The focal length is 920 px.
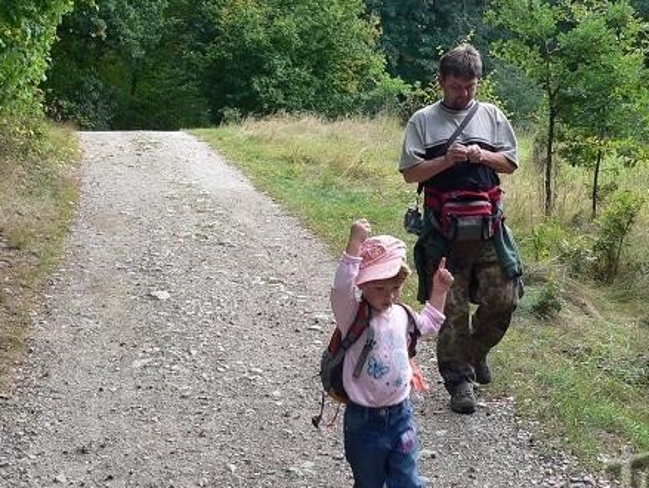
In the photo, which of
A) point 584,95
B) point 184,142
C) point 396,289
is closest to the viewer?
point 396,289

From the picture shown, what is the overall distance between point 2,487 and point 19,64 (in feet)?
23.1

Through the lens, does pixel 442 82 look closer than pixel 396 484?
No

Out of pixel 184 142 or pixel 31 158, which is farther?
pixel 184 142

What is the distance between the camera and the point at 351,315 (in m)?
3.74

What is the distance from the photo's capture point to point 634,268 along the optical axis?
364 inches

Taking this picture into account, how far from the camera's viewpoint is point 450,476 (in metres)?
4.84

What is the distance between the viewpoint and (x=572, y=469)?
4892mm

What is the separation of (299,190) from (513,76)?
14367 millimetres

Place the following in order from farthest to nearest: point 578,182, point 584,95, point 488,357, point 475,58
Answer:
point 578,182 > point 584,95 > point 488,357 > point 475,58

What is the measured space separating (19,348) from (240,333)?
1517mm

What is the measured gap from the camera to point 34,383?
6.11 m

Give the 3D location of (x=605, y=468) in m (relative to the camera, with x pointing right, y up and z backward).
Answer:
(1.49, -1.19, -4.85)

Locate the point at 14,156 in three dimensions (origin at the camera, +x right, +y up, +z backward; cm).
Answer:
(-373, 108, -1152)

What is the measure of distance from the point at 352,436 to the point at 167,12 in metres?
31.3

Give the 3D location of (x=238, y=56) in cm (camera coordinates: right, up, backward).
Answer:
(-278, 610, -3008)

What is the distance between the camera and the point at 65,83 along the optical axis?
32.1m

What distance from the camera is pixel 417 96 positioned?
2309 cm

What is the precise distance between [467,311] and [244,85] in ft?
84.0

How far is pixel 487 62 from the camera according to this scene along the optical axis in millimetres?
35214

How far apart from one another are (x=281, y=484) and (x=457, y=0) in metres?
34.7

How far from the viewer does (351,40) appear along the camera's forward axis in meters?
30.1

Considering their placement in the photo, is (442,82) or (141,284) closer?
(442,82)
